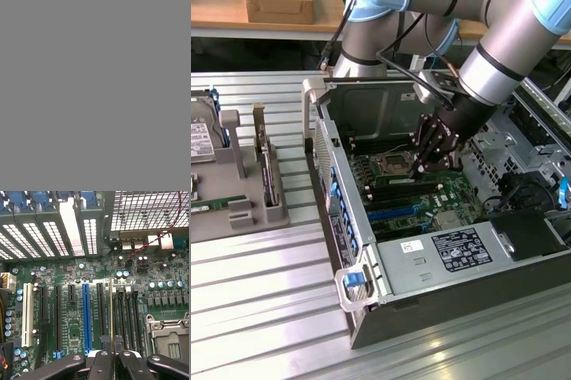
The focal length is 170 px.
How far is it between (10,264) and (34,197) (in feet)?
0.480

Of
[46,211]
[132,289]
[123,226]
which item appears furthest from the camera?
[132,289]

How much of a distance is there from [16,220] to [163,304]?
0.694 ft

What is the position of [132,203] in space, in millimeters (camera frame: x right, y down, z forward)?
(41, -87, 178)

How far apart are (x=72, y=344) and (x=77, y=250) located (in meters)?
0.131

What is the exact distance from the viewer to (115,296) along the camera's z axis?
23.9cm

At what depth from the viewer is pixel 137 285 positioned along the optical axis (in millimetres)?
250

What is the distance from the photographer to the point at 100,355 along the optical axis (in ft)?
0.340

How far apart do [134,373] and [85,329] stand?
150 millimetres

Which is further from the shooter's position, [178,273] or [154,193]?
[178,273]

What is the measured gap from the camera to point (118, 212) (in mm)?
192

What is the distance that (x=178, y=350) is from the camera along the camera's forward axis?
22.4cm

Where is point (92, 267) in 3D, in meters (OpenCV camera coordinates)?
(-0.003, -0.028, 0.260)

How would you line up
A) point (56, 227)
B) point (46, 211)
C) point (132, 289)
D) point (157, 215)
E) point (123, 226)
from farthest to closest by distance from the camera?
point (132, 289), point (123, 226), point (157, 215), point (56, 227), point (46, 211)

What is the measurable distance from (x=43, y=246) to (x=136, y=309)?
6.02 inches

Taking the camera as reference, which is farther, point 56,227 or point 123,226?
point 123,226

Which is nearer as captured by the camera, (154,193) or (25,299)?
(154,193)

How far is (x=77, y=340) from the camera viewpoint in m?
0.235

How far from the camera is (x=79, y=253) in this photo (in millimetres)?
249

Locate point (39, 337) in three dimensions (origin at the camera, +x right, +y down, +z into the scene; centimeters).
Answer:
(-7.7, 7.2, 23.7)

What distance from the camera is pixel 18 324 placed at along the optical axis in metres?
0.243

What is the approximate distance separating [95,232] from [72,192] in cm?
5.1

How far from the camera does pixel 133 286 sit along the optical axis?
0.250 meters
